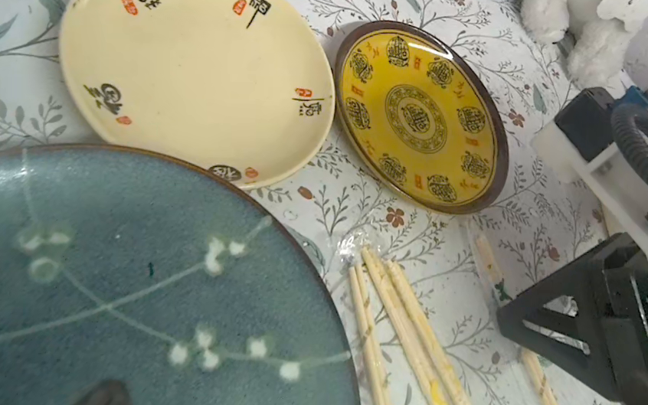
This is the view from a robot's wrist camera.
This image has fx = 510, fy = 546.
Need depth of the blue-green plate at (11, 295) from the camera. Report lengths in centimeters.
Estimated at 21.4 cm.
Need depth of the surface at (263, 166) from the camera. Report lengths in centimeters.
Estimated at 28.6 cm.
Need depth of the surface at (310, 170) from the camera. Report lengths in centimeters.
Estimated at 30.9 cm.
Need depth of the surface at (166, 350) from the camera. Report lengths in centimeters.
Estimated at 23.2 cm.
